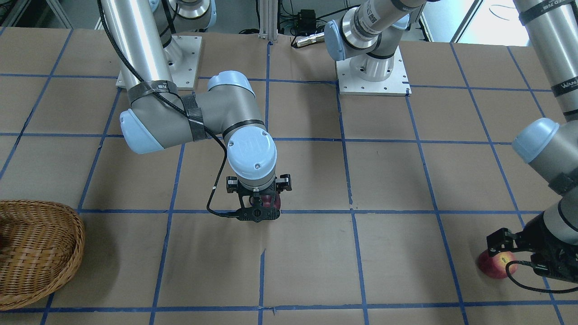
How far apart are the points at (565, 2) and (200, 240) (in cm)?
88.7
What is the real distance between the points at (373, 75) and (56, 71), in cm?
108.2
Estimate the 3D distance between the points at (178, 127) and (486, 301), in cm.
80.9
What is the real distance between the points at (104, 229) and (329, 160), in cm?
63.6
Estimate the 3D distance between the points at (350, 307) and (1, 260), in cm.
83.1
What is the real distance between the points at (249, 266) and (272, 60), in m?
0.731
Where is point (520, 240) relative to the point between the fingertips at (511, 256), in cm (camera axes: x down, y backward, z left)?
-5.5, 8.1, 3.9
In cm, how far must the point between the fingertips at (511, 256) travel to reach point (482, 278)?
12.6
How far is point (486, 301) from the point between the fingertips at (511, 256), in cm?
14.6
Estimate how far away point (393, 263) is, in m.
0.798
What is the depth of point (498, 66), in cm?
118.1
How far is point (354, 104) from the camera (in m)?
1.052
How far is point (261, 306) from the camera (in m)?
0.738
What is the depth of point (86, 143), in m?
0.937
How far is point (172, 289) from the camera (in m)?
0.744
